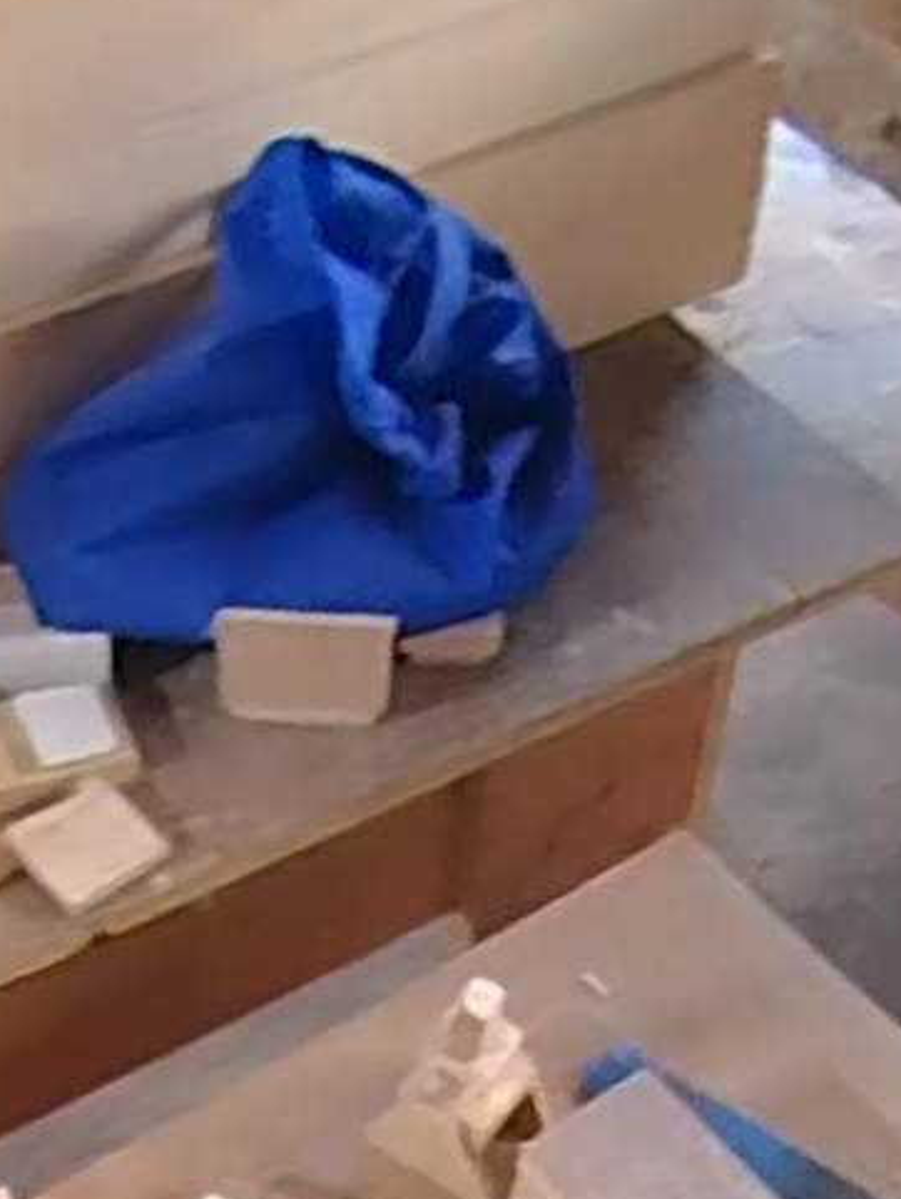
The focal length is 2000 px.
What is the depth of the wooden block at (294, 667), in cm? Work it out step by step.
Edges: (215, 665), (394, 672)
Real span ≈ 8.0 cm
Span in the image = sqrt((394 - 215)^2 + (672 - 665)^2) = 179 px
Distance from the camera = focal length * real span / span in the image = 2000 * 8.0 / 179 = 89.4 cm
